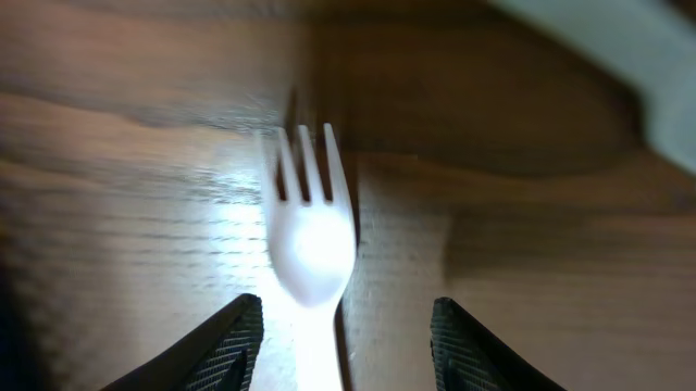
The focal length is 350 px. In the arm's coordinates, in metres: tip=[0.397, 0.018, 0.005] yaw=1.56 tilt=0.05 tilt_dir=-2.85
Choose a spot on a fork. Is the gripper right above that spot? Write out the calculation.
Fork: pixel (310, 226)
Where the gripper would land: (345, 288)
Gap right in the image ≈ -0.009 m
Gap up in the image ≈ 0.023 m
Image right, in the arm's axes = (cos(yaw), sin(yaw)) = (cos(1.56), sin(1.56)) = (0.011, 1.000)
Image up, in the arm's axes = (-sin(yaw), cos(yaw)) = (-1.000, 0.011)
Move = gap right × image right + gap up × image up = -0.009 × (0.011, 1.000) + 0.023 × (-1.000, 0.011) = (-0.023, -0.009) m
Goal = tip + move = (0.397, 0.018) + (-0.023, -0.009) = (0.374, 0.009) m
Distance to move = √((-0.023)² + (-0.009)²) = 0.025 m
Lined up (within 0.02 m)? 0.025 ≥ 0.02, so no
